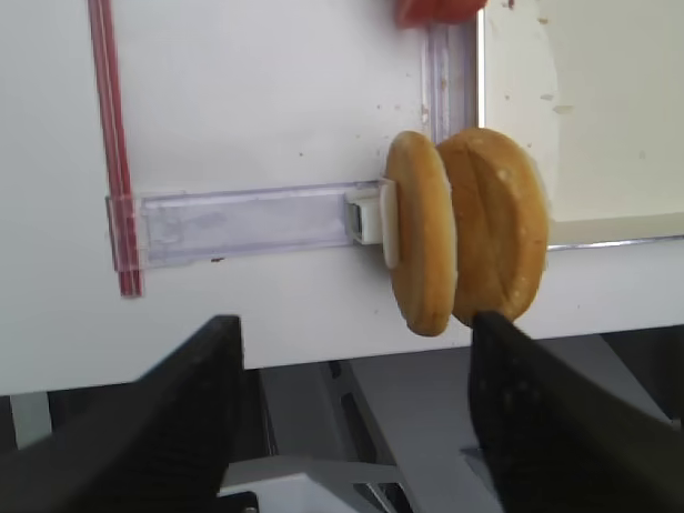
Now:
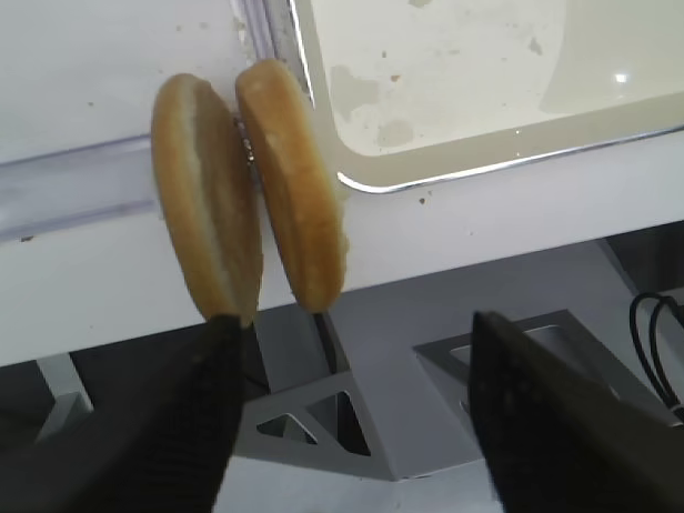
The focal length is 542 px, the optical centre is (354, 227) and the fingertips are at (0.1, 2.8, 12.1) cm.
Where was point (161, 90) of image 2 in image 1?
[399, 138]
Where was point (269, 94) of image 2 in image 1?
[493, 145]
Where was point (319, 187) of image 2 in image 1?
[539, 212]
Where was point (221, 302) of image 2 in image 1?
[448, 297]
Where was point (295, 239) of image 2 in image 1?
[511, 253]
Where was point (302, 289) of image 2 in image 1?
[501, 299]
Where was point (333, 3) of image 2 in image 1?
[499, 103]
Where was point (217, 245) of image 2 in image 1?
[456, 249]
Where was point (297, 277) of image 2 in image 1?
[496, 290]
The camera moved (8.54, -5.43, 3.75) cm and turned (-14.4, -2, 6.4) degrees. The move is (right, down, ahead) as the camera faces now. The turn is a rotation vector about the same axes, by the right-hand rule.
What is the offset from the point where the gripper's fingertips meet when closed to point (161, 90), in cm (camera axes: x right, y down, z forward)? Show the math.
In image 1: (399, 138)
Lens distortion: small
Without the rotation = (399, 138) rotated by (14.4, 2, -6.4) degrees = (403, -18)
Disparity in x = 403 − 161 = 242 px
Pixels from centre = 403 − 354 = 49 px
Depth = (focal length × move right − pixels from centre × move ahead) ÷ disparity = (542 × 8.54 − 49 × 3.75) ÷ 242 = (4628.68 − 183.75) ÷ 242 = 4444.93 ÷ 242 = 18.4 cm
Right of the camera = (x − centre x) × depth ÷ focal length = (161 − 354) × 18.4 ÷ 542 = -6.6 cm
Down from the camera = (y − centre y) × depth ÷ focal length = (90 − 227) × 18.4 ÷ 542 = -4.7 cm
From the fingertips = (right, down, depth) − fingertips = (-6.6, -4.7, 18.4) − (0.1, 2.8, 12.1) = (-6.7, -7.5, 6.3) cm
Between the fingers? no
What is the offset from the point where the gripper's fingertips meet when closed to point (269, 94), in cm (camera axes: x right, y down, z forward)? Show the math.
In image 1: (493, 145)
Lens distortion: small
Without the rotation = (493, 145) rotated by (14.4, 2, -6.4) degrees = (506, -23)
Disparity in x = 506 − 269 = 237 px
Pixels from centre = 506 − 354 = 152 px
Depth = (focal length × move right − pixels from centre × move ahead) ÷ disparity = (542 × 8.54 − 152 × 3.75) ÷ 237 = (4628.68 − 570) ÷ 237 = 4058.68 ÷ 237 = 17.1 cm
Right of the camera = (x − centre x) × depth ÷ focal length = (269 − 354) × 17.1 ÷ 542 = -2.7 cm
Down from the camera = (y − centre y) × depth ÷ focal length = (94 − 227) × 17.1 ÷ 542 = -4.2 cm
From the fingertips = (right, down, depth) − fingertips = (-2.7, -4.2, 17.1) − (0.1, 2.8, 12.1) = (-2.8, -7.0, 5.0) cm
Between the fingers? no
